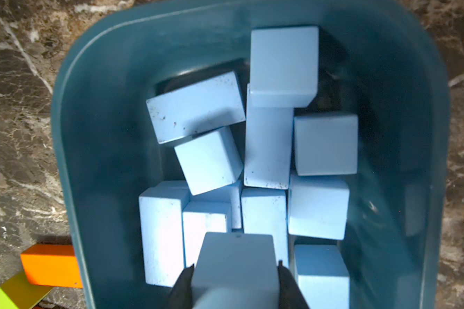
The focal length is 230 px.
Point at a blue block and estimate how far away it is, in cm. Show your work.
Position in the image: (325, 133)
Edge pixels: (294, 144), (357, 144)
Size in pixels = 357 − 294 = 63 px
True size ≈ 3.2 cm
Distance = focal length × true size ÷ size in pixels = 230 × 3.2 ÷ 63 = 11.7 cm
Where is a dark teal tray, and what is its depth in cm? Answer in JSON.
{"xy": [159, 41], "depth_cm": 11.2}
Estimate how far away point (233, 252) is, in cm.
9.4
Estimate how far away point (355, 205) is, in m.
0.149
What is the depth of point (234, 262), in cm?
9.0
